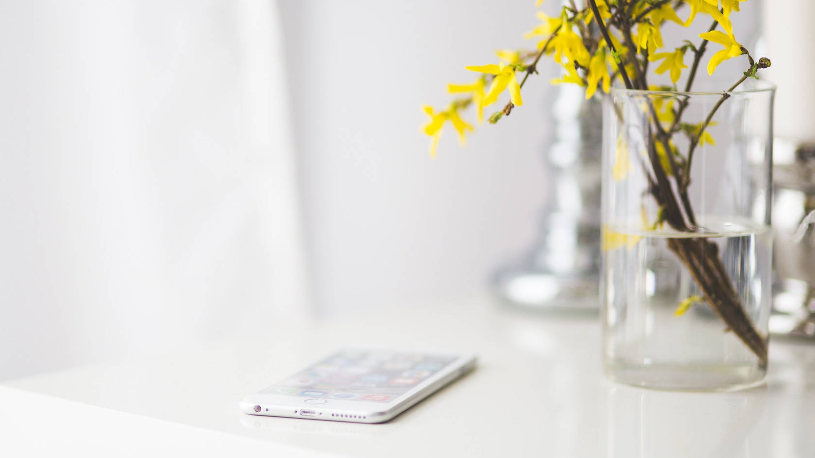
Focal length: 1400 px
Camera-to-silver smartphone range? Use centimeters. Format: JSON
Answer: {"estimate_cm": 65.6}
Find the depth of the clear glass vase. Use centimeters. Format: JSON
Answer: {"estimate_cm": 65.5}
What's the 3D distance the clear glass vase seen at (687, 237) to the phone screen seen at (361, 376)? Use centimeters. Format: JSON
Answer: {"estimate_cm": 16.8}
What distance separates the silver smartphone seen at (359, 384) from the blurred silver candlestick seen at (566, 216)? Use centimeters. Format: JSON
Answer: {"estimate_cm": 28.1}
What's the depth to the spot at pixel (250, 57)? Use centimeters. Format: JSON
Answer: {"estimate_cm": 113.1}
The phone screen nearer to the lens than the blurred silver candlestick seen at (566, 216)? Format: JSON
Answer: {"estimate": true}
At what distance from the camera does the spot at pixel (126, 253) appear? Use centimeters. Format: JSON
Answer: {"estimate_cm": 98.5}
